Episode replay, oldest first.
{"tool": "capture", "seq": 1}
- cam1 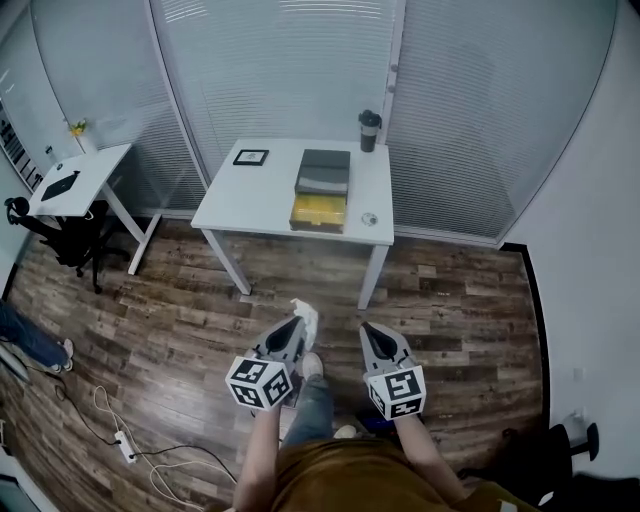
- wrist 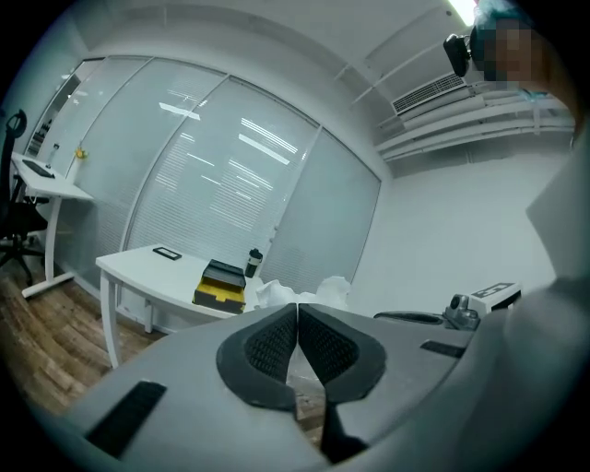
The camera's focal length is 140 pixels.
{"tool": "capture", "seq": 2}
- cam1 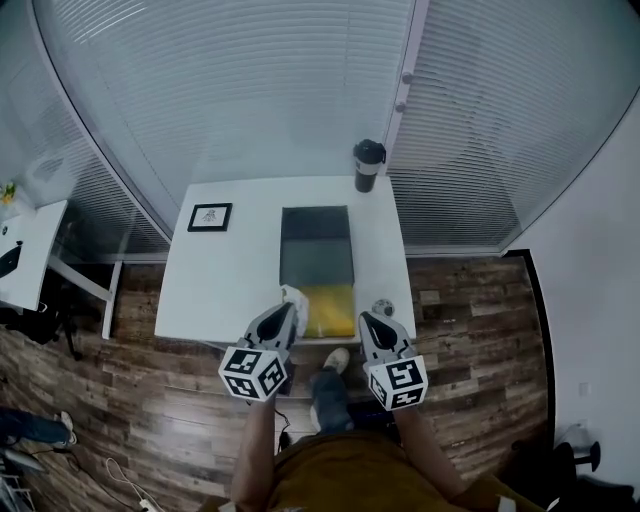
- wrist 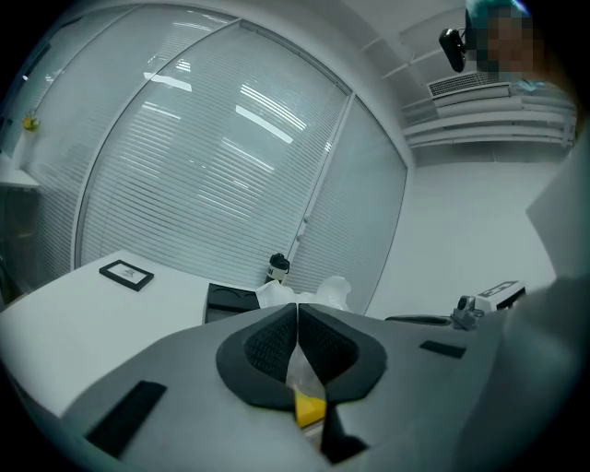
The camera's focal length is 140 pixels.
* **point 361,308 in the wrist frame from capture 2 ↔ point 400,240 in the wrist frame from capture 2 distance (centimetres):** 79.6
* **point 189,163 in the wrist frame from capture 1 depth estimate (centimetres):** 80.1
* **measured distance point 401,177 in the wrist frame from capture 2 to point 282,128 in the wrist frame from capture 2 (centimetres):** 141.1
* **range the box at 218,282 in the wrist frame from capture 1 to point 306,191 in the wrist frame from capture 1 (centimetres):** 99.5
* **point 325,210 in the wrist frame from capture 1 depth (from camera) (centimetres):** 130.8
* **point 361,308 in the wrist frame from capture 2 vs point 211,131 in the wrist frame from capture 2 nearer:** point 211,131 in the wrist frame from capture 2
